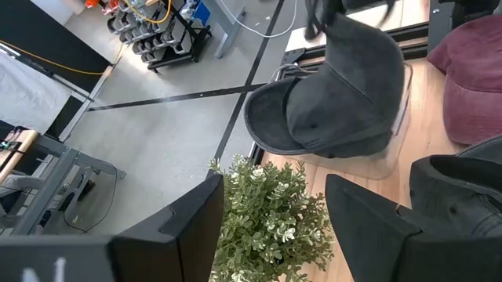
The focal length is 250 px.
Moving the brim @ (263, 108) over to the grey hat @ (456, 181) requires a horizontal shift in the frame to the right.
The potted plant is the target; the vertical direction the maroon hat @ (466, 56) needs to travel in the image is down.
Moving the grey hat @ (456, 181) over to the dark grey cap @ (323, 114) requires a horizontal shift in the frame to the left.
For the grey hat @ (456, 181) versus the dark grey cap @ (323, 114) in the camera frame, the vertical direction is down.
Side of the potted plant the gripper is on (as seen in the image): left
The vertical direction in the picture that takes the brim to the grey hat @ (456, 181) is down.
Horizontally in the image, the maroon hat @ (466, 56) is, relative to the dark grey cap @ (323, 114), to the right.
